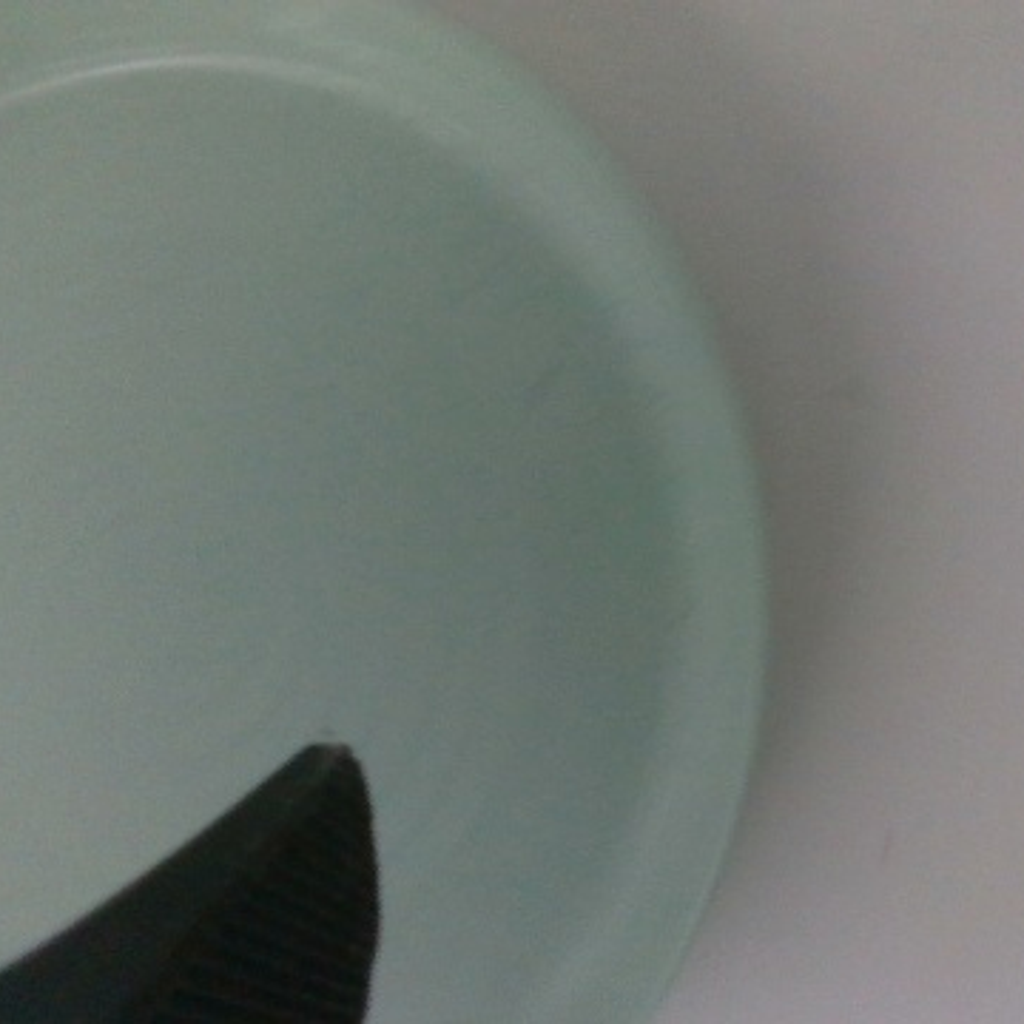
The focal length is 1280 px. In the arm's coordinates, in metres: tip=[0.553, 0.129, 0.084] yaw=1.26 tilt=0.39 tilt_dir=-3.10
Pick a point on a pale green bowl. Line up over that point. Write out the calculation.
Pale green bowl: at (248, 470)
Going straight down, the gripper lands at: (774, 727)
Gap right in the picture ≈ -0.081 m
Gap up in the picture ≈ 0.038 m
Picture right, in the arm's axes = (cos(yaw), sin(yaw)) = (cos(1.26), sin(1.26)) = (0.306, 0.952)
Picture up, in the arm's axes = (-sin(yaw), cos(yaw)) = (-0.952, 0.306)
Move = gap right × picture right + gap up × picture up = -0.081 × (0.306, 0.952) + 0.038 × (-0.952, 0.306) = (-0.061, -0.065) m
Target = tip + move = (0.553, 0.129) + (-0.061, -0.065) = (0.492, 0.064) m
Length of the move = √((-0.061)² + (-0.065)²) = 0.089 m
Already lined up (within 0.02 m)? 0.089 ≥ 0.02, so no
